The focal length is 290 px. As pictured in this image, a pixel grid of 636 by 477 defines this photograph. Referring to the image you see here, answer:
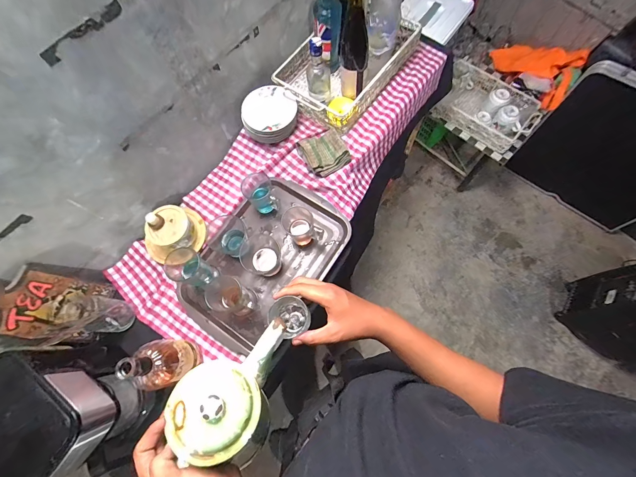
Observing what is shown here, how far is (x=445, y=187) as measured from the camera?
1609 mm

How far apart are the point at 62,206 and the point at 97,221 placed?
0.285 ft

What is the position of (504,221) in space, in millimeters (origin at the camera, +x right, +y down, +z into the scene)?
(1003, -90, 1555)

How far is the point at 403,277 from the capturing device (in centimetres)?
146.8

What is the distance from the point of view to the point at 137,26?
507 mm

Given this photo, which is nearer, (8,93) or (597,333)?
(8,93)

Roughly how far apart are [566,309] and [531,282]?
0.186 meters

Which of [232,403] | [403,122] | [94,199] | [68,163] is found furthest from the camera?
[403,122]

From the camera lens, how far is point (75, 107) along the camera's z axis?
50.1 centimetres

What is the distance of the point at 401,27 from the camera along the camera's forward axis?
2.920 feet

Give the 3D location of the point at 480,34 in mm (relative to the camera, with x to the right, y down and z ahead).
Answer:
(700, -881, 1244)

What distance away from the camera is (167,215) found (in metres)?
0.694

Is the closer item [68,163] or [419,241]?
[68,163]

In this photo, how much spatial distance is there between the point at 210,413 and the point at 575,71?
160.0cm

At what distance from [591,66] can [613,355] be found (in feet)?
3.977

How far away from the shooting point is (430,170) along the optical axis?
1.604 m

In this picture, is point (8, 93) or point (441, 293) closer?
point (8, 93)

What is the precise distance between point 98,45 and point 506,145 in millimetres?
1338

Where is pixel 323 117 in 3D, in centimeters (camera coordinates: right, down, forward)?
(1.5, -35.0, 83.7)

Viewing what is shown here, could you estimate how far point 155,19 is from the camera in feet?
1.723

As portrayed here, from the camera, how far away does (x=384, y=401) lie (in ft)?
1.088

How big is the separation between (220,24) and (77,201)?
0.491 meters

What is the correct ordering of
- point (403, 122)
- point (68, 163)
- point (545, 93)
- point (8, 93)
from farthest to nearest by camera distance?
point (545, 93)
point (403, 122)
point (68, 163)
point (8, 93)
